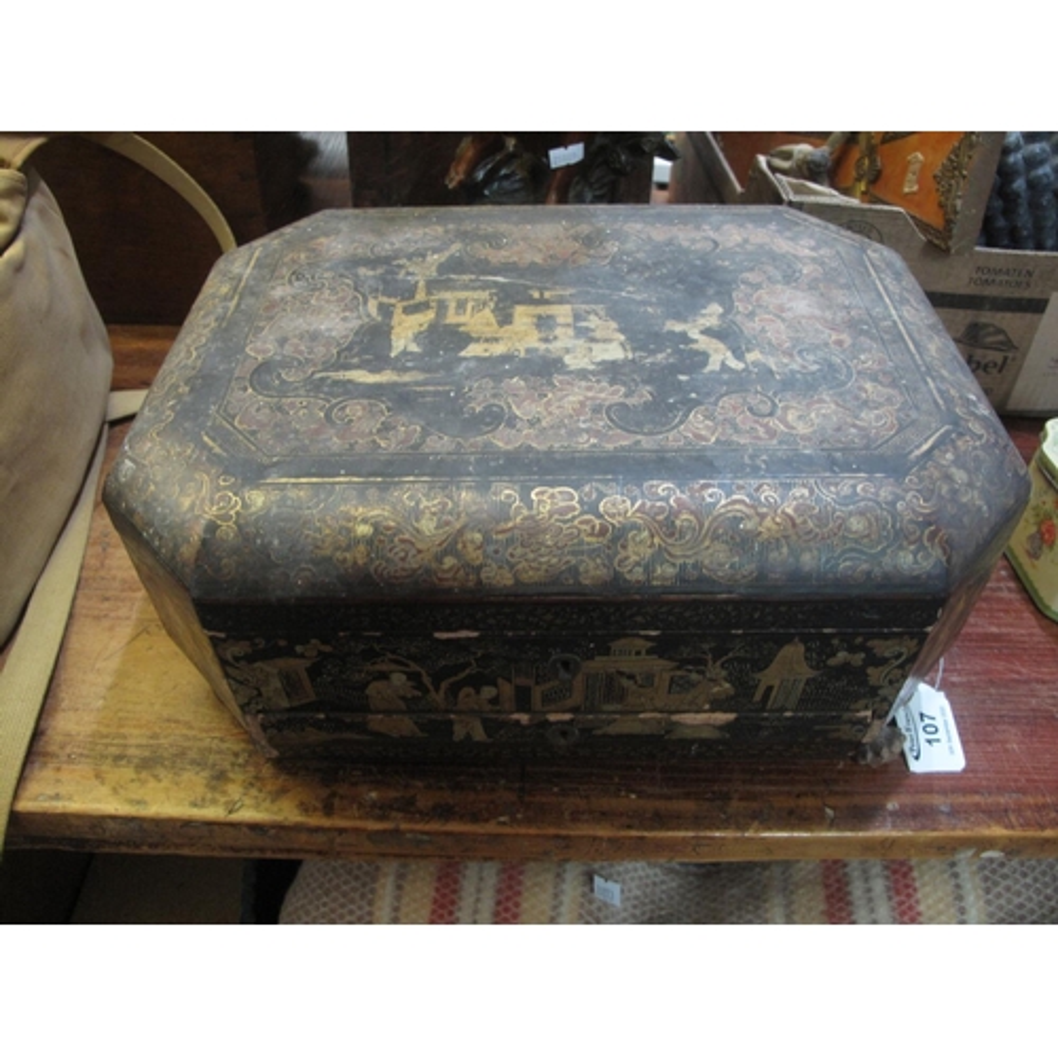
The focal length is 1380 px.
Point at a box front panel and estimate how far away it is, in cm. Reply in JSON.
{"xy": [561, 688], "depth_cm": 55.5}
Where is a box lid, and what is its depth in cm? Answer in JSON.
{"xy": [563, 415], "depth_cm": 55.2}
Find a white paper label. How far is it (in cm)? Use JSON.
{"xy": [929, 733], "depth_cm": 61.9}
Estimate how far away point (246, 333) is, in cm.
59.5
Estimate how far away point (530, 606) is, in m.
0.52
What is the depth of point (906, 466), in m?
0.53
